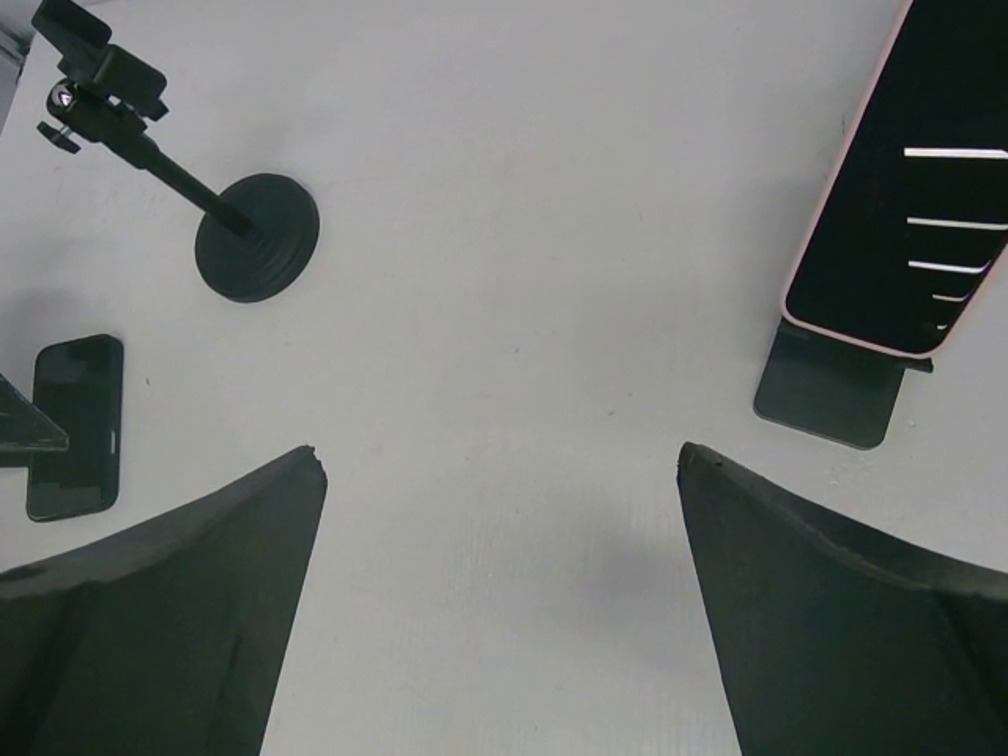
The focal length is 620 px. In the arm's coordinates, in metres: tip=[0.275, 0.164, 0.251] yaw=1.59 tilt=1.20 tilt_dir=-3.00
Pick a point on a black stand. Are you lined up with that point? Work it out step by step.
Black stand: at (830, 389)
Spot straight below the gripper: (621, 530)
Offset right in the image ≈ 0.122 m
Offset up in the image ≈ 0.075 m
Image right, in the arm's axes = (cos(yaw), sin(yaw)) = (cos(1.59), sin(1.59)) = (-0.019, 1.000)
Image up, in the arm's axes = (-sin(yaw), cos(yaw)) = (-1.000, -0.019)
Move = offset right × image right + offset up × image up = 0.122 × (-0.019, 1.000) + 0.075 × (-1.000, -0.019) = (-0.077, 0.121) m
Target = tip + move = (0.275, 0.164) + (-0.077, 0.121) = (0.198, 0.285) m
Length of the move = √((-0.077)² + 0.121²) = 0.143 m
Lined up (within 0.02 m)? 0.143 ≥ 0.02, so no
